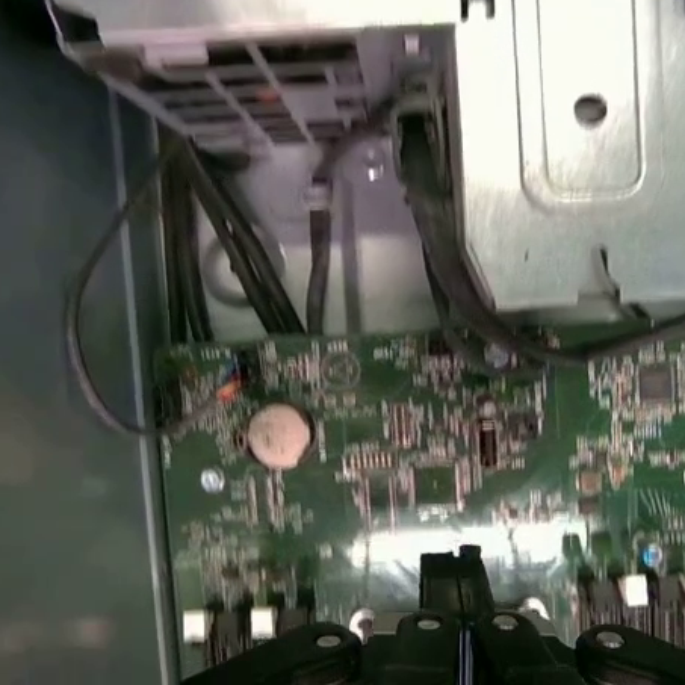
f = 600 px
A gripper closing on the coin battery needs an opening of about 0.8 in.
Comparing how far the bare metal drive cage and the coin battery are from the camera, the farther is the coin battery.
